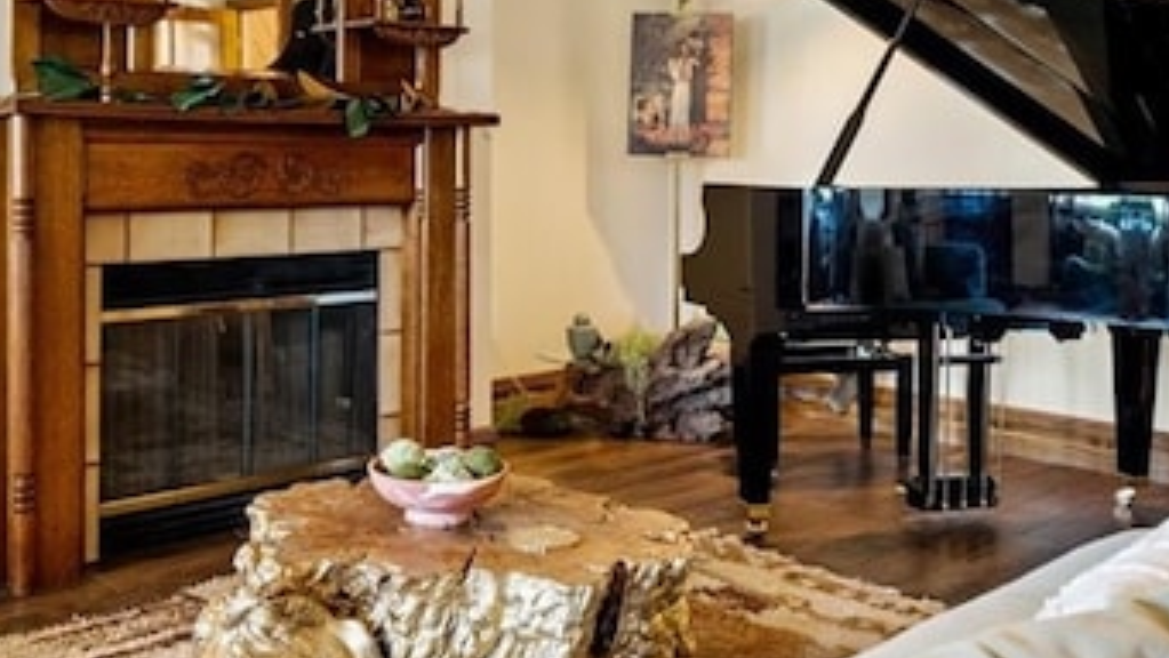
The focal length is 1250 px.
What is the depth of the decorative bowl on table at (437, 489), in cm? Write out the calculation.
Edge pixels: (367, 478), (498, 491)
Actual size ≈ 24.0 cm
Apparent size = √((498 − 367)² + (491 − 478)²) = 132 px
Depth = focal length × actual size ÷ apparent size = 1250 × 24.0 ÷ 132 = 227.3 cm
